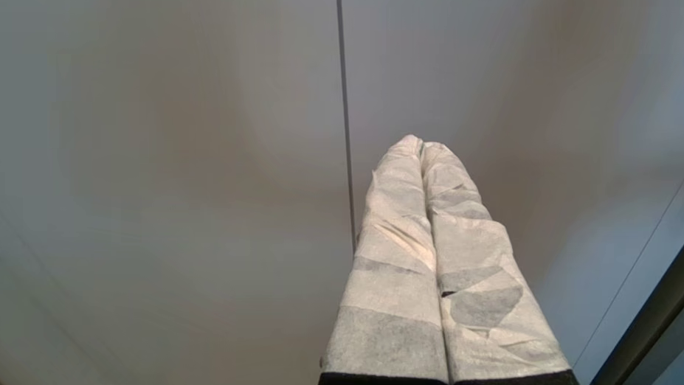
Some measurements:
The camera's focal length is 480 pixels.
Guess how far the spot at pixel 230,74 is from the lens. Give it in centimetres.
49.6 cm.
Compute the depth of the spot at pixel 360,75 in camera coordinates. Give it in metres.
Estimated at 0.498 m.
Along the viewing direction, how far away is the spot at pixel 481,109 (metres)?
Maybe 0.529 m.
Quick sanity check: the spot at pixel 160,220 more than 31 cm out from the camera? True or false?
True.
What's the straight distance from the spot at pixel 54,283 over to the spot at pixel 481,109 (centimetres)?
I'd say 64.9 cm.
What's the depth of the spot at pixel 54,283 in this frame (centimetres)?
I'd estimate 73.6 cm.
